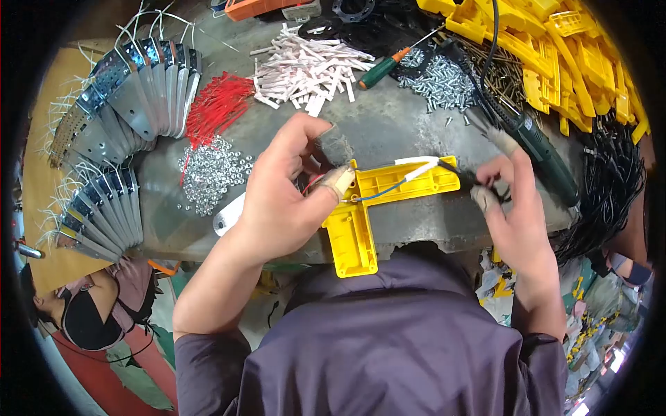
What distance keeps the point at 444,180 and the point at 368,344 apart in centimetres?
17.1

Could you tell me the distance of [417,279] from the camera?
10.24 inches

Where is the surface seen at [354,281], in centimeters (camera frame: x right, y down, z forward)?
(2.3, 8.8, 28.2)

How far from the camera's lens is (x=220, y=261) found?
174 millimetres

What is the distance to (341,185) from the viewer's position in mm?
156

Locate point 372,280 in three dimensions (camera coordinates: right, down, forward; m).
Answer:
(0.047, 0.086, 0.273)

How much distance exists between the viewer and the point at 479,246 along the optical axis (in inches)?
9.04

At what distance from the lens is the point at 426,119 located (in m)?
0.214

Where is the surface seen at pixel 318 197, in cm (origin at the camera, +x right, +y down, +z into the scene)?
(-1.3, -1.3, 15.0)

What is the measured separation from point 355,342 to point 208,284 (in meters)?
0.155

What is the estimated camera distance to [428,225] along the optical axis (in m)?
0.230

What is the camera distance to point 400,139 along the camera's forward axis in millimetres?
222

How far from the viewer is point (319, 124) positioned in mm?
129

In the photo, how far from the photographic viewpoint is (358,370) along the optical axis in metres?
0.145
